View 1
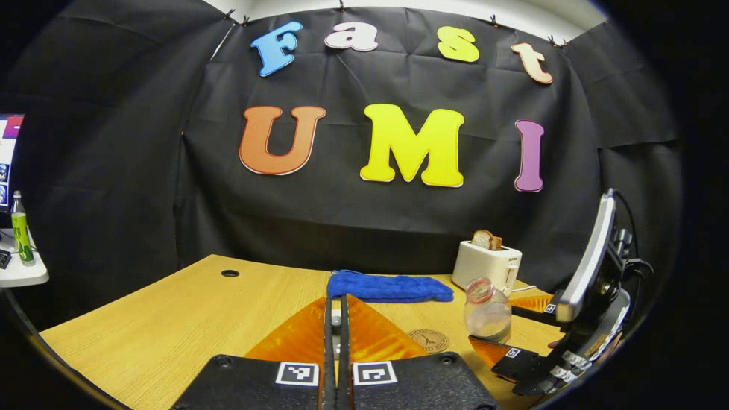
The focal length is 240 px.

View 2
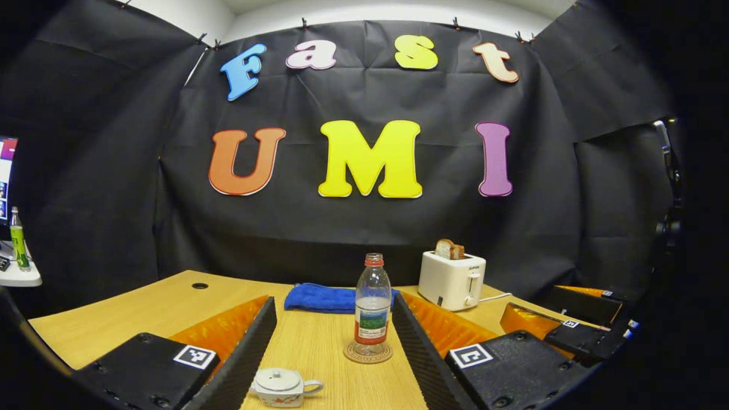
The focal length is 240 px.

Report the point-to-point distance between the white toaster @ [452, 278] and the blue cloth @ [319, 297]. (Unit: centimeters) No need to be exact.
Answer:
About 36 cm apart.
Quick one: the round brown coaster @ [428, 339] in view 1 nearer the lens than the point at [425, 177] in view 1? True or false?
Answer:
True
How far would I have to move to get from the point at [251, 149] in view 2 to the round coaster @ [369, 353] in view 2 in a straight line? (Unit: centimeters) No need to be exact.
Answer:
The distance is about 82 cm.
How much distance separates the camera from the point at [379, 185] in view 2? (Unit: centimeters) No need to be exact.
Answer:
78 cm or so.
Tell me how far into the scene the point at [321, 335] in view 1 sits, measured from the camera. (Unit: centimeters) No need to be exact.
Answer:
It's about 10 cm away.
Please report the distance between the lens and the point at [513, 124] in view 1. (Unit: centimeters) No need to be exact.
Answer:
Depth: 73 cm.
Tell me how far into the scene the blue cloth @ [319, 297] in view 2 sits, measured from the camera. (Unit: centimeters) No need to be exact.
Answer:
62 cm from the camera.
